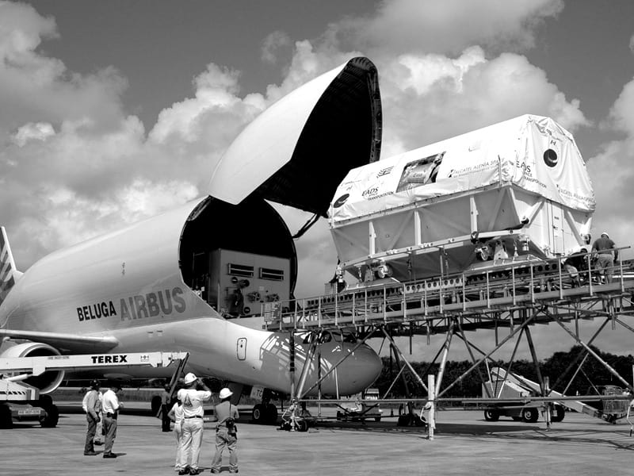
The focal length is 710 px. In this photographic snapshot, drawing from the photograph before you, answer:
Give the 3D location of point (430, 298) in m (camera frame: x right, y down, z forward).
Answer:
(3.38, 1.80, 20.97)

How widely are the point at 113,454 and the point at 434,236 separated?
11.4m

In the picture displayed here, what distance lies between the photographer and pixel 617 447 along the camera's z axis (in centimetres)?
1675

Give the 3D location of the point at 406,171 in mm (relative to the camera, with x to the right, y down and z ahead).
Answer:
(2881, -2138, 22797)

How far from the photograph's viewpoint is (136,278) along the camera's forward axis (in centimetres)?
3073

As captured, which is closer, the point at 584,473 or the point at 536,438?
the point at 584,473

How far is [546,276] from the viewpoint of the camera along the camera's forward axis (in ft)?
60.5

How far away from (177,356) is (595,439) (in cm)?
1243

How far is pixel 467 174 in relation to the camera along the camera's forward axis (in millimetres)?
20562

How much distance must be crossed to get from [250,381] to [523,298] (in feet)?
38.4

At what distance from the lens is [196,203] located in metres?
30.0

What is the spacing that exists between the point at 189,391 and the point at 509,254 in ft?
36.7

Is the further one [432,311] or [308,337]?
[308,337]

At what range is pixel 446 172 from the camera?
21281 millimetres

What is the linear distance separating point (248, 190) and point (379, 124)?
6733 mm

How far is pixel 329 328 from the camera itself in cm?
2366

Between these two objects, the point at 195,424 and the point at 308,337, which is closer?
the point at 195,424

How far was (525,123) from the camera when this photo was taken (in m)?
20.2

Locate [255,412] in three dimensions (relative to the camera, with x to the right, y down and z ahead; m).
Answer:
(-2.34, 6.62, 26.83)

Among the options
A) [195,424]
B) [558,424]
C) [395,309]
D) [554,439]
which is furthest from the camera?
[558,424]

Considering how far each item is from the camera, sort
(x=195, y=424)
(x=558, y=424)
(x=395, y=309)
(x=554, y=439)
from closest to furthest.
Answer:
(x=195, y=424) → (x=554, y=439) → (x=395, y=309) → (x=558, y=424)

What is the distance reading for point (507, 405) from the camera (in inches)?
1191

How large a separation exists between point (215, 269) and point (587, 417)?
22.0 meters
